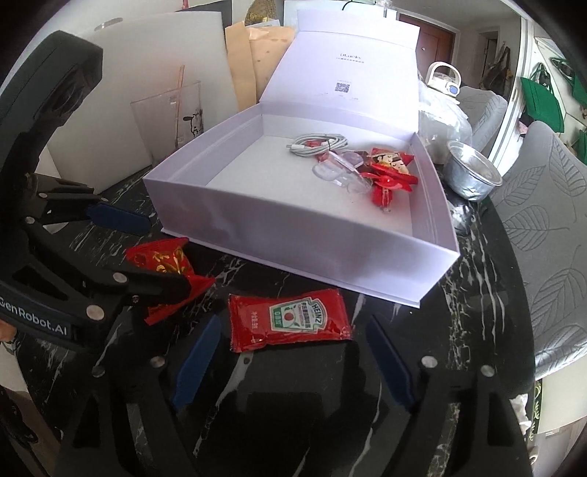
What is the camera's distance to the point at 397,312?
0.476 ft

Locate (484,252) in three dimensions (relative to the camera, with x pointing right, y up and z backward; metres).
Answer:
(0.218, 0.001, -0.187)

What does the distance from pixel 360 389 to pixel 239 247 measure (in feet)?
0.422

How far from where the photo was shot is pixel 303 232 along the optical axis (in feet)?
0.431

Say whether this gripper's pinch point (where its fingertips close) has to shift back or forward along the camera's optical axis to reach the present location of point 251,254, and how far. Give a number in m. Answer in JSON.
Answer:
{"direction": "forward", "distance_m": 0.037}

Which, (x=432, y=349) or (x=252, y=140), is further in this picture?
(x=252, y=140)

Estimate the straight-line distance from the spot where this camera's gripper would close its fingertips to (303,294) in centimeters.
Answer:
2.5

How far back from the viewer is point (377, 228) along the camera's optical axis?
0.362 feet

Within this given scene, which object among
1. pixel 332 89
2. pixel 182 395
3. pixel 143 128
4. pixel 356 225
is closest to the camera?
pixel 182 395

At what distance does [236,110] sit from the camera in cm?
33.3

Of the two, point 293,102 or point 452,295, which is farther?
point 293,102

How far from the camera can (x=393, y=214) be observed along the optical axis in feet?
0.683

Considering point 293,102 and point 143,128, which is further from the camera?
point 293,102

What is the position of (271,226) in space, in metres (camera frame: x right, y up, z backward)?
(-0.013, 0.016, -0.136)

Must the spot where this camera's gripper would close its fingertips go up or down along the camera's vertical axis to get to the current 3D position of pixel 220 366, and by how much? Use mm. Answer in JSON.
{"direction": "down", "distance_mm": 32}

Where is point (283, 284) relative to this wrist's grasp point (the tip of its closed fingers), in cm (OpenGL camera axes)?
(-0.8, 1.5, -2.9)

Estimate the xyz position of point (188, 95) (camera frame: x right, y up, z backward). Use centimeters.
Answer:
(-11.1, 16.7, -17.7)

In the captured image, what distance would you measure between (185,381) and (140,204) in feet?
0.749

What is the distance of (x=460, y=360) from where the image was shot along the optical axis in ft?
0.387

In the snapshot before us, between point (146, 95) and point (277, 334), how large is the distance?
0.343 meters

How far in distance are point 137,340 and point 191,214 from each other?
101 mm

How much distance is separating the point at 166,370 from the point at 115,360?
0.320 feet

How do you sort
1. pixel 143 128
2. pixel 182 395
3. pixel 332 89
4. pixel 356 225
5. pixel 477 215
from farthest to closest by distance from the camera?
1. pixel 332 89
2. pixel 477 215
3. pixel 143 128
4. pixel 356 225
5. pixel 182 395

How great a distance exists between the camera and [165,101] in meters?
0.163

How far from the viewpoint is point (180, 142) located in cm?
21.1

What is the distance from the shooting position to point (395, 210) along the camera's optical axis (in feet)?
0.694
